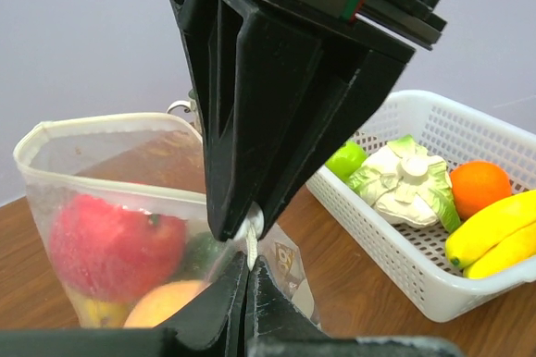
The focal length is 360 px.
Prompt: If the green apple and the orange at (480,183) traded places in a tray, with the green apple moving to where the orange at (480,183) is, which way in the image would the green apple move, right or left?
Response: right

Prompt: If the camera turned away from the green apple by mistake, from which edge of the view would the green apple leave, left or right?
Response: right

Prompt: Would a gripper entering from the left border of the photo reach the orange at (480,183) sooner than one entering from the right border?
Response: no

